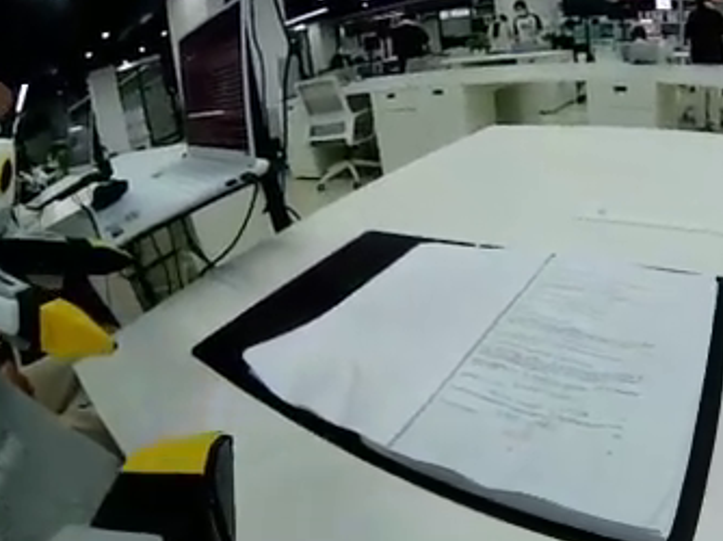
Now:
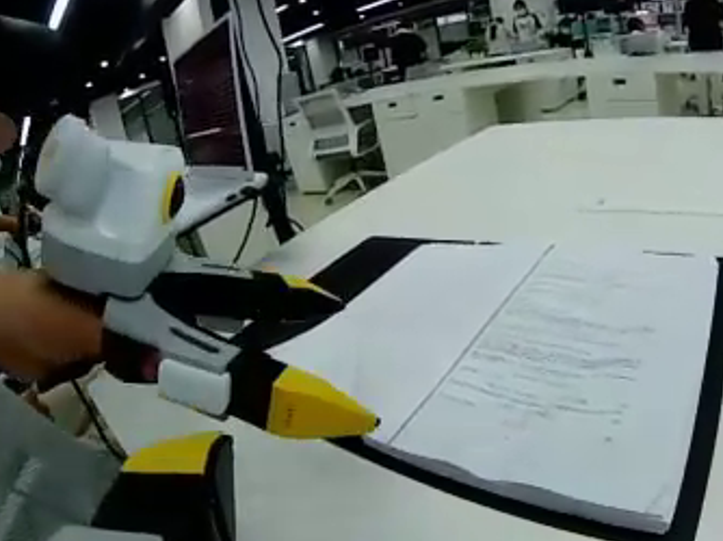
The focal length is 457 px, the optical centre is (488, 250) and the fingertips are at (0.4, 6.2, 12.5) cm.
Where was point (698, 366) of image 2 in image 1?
[696, 385]
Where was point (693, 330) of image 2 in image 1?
[693, 348]
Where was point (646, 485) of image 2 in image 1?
[645, 500]
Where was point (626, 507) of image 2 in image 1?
[625, 521]
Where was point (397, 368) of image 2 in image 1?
[397, 370]
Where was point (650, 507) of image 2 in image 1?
[648, 522]
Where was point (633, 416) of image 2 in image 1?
[633, 431]
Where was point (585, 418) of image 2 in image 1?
[587, 431]
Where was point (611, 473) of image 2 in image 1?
[611, 486]
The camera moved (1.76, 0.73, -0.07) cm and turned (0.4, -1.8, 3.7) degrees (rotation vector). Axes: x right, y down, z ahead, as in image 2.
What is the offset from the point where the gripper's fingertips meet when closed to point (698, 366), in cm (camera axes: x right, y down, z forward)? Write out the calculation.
Match in image 1: (696, 385)
Lens distortion: too large to triangulate
Depth by eye: about 29.1 cm
Right of the camera: about 14.8 cm
Down from the camera: about 8.2 cm
Offset = (right, down, depth) - fingertips = (14.8, 8.2, 29.1) - (0.4, 6.2, 12.5) = (14.4, 2.0, 16.6) cm
Between the fingers? no
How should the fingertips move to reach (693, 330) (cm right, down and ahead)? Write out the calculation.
Match in image 1: (693, 348)
Lens distortion: too large to triangulate
Depth by eye: about 32.9 cm
Right of the camera: about 16.1 cm
Down from the camera: about 6.2 cm
Offset = (right, down, depth) - fingertips = (16.1, 6.2, 32.9) - (0.4, 6.2, 12.5) = (15.7, 0.0, 20.4) cm
Between the fingers? no
